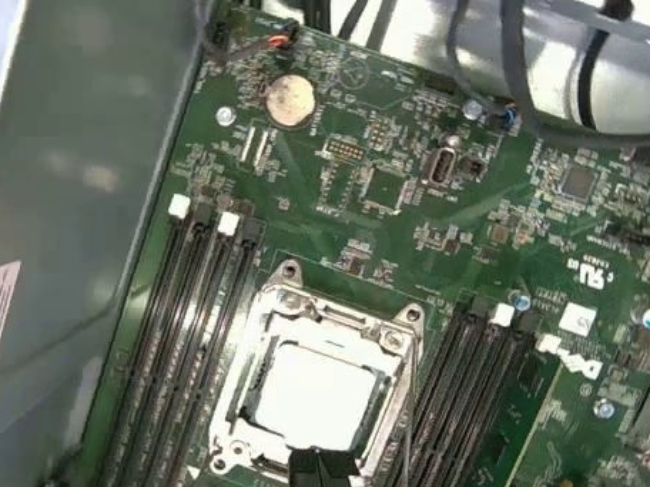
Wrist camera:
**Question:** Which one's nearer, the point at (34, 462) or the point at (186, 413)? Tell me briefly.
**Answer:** The point at (34, 462), I think.

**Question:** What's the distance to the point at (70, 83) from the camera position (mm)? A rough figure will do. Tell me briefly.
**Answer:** About 132 mm from the camera.

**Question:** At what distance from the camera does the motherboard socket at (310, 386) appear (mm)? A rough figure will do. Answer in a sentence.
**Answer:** Its depth is about 241 mm.

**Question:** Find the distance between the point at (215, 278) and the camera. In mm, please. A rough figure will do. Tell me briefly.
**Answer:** Close to 241 mm.

